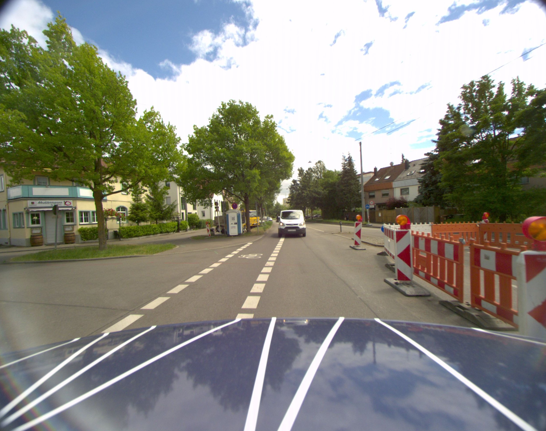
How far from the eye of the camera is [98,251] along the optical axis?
1142 cm

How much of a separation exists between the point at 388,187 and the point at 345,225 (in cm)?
1171

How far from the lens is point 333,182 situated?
44.2 metres

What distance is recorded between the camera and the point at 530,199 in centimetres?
1276

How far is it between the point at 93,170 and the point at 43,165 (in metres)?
2.68

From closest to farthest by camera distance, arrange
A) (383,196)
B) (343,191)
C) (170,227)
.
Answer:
(170,227), (383,196), (343,191)

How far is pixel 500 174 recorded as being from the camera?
13.1 m

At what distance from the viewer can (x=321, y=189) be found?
4365 cm

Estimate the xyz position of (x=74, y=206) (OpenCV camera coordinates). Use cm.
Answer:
(-1738, -78, 1775)

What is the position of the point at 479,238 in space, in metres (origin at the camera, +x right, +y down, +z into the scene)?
(8.27, 0.93, 7.93)

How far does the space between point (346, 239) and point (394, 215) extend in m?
14.8

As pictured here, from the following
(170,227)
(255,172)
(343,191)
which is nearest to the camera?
(255,172)

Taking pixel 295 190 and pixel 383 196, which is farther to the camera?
pixel 295 190

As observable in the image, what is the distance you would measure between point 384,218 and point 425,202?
20.5ft

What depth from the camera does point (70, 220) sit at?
70.6 ft

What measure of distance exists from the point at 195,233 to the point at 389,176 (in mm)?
35827

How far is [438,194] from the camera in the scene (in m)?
20.1

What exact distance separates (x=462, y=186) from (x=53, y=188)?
1417 inches

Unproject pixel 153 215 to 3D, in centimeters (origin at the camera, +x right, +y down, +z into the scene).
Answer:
(-1375, 3, 2314)

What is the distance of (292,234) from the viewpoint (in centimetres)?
1453

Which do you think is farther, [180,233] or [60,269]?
[180,233]

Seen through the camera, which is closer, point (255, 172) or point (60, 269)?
point (60, 269)

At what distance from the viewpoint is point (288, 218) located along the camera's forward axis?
16681 millimetres
